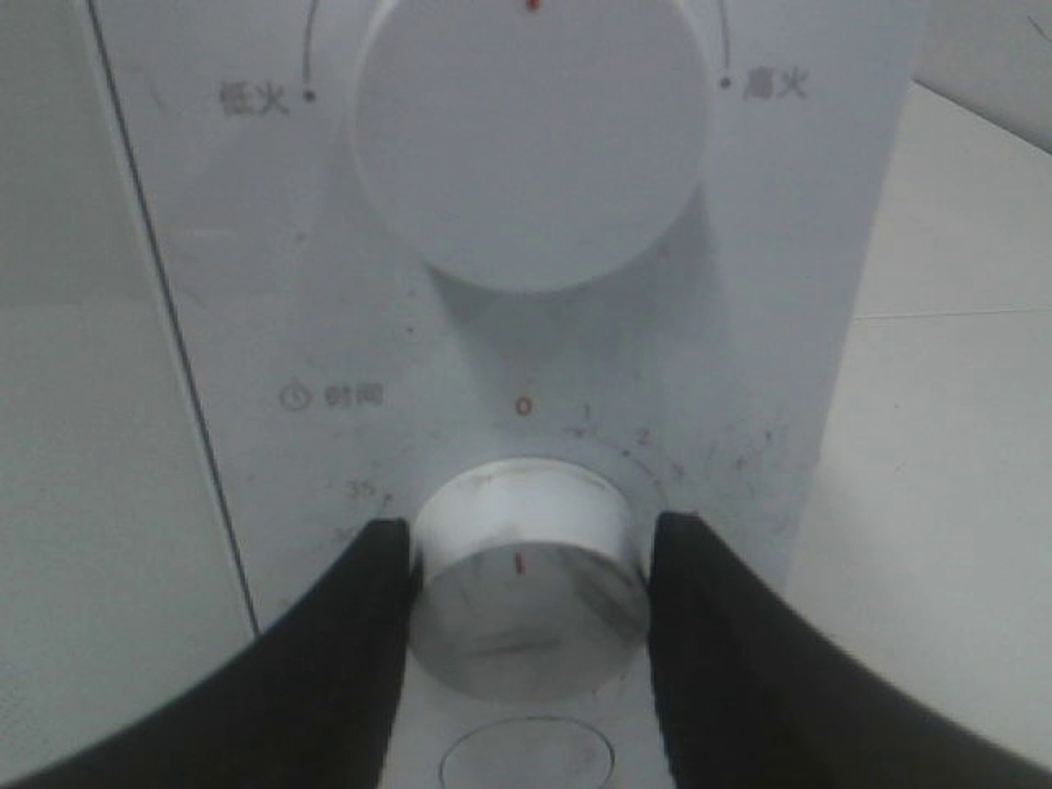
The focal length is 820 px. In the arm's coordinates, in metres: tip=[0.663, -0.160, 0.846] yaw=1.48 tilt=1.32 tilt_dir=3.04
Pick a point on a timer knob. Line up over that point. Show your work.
Timer knob: pixel (528, 617)
Going straight down, the gripper lands at: (526, 575)
Offset right in the image ≈ 0.000 m
Offset up in the image ≈ -0.004 m
Image right, in the arm's axes = (cos(yaw), sin(yaw)) = (cos(1.48), sin(1.48)) = (0.091, 0.996)
Image up, in the arm's axes = (-sin(yaw), cos(yaw)) = (-0.996, 0.091)
Move = offset right × image right + offset up × image up = 0.000 × (0.091, 0.996) + (-0.004) × (-0.996, 0.091) = (0.004, 0.000) m
New position = tip + move = (0.663, -0.160) + (0.004, 0.000) = (0.667, -0.160) m
Distance to move = √(0.004² + 0.000²) = 0.004 m
Lined up to begin with (within 0.02 m)? 0.004 < 0.02, so yes
